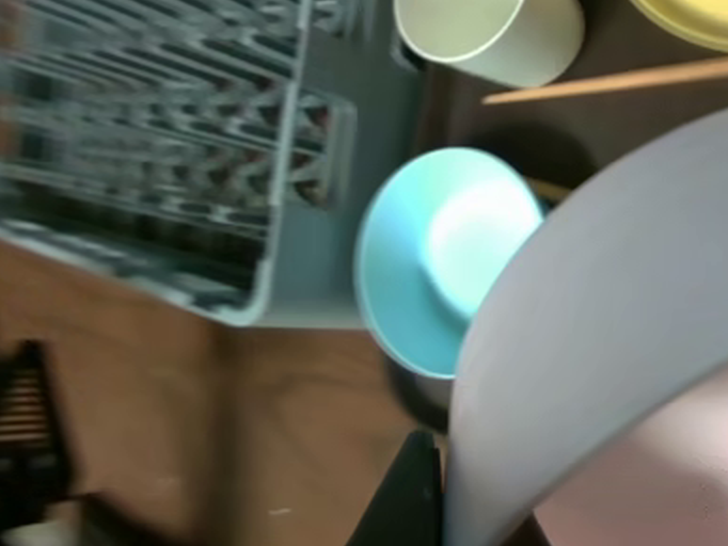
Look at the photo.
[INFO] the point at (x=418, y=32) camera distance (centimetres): 29.0
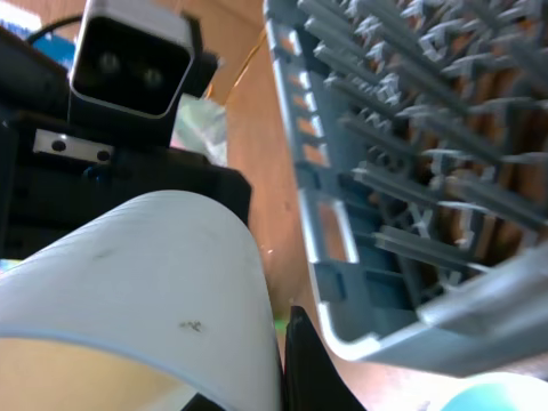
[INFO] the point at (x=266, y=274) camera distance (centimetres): 49.5
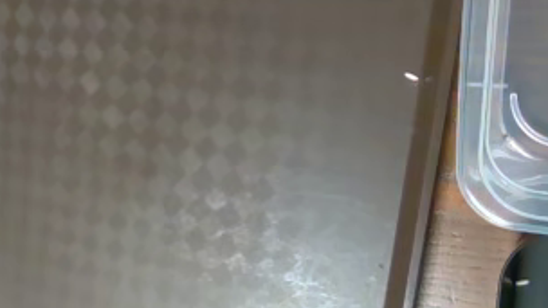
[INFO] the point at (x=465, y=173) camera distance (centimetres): 27.3
